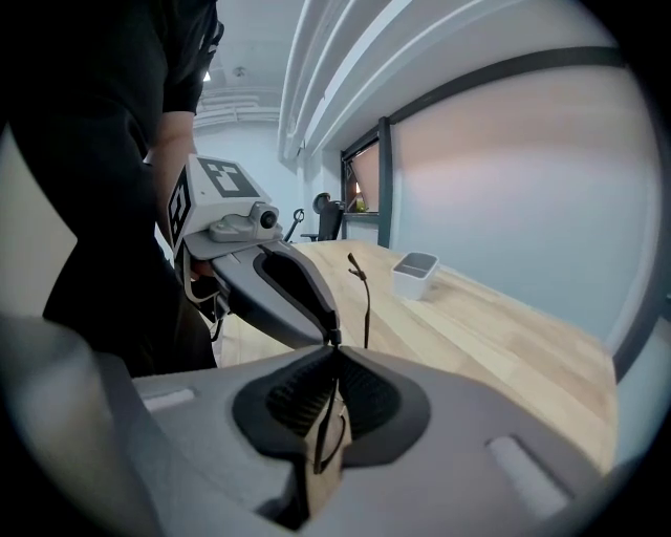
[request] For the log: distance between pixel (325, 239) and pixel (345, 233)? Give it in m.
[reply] 1.06
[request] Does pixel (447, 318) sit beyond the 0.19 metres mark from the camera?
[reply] yes
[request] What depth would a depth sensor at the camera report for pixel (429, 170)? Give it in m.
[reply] 0.91
